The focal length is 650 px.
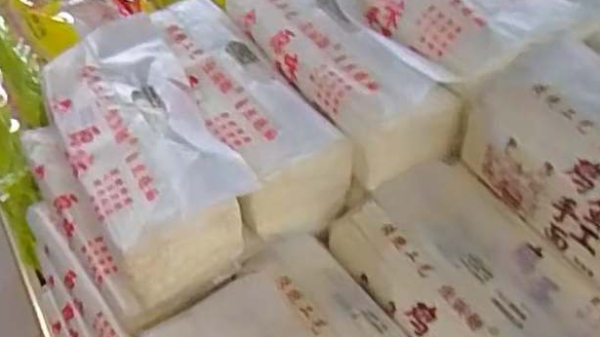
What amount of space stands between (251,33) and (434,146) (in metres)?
0.198

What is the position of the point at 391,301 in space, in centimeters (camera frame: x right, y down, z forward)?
(6.7, 9.8, 46.5)

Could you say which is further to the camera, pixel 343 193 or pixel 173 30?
pixel 173 30

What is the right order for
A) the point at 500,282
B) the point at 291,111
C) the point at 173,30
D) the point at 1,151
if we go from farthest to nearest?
1. the point at 1,151
2. the point at 173,30
3. the point at 291,111
4. the point at 500,282

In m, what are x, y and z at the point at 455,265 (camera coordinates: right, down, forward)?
(0.116, 0.073, 0.475)

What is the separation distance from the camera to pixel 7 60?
2.307ft

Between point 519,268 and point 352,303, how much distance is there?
125 mm

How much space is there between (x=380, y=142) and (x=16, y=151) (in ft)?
1.388

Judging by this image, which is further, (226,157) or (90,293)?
(90,293)

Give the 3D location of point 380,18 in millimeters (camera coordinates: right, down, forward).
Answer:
(72, -132, 586)

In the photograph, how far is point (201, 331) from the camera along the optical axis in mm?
449

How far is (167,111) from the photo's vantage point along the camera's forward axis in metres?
0.517

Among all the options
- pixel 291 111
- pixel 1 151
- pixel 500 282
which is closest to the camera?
pixel 500 282

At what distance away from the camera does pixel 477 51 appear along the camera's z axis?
512 millimetres

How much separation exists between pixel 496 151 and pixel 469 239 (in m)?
0.070

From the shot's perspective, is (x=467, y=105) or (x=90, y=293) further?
(x=90, y=293)

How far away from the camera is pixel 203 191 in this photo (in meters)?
0.447

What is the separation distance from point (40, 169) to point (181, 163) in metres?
0.187

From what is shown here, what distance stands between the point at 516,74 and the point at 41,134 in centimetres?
42.6

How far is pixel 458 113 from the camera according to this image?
0.506 metres

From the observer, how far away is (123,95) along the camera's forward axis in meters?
0.539

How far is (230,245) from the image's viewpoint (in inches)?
18.92

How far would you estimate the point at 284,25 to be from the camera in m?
0.583
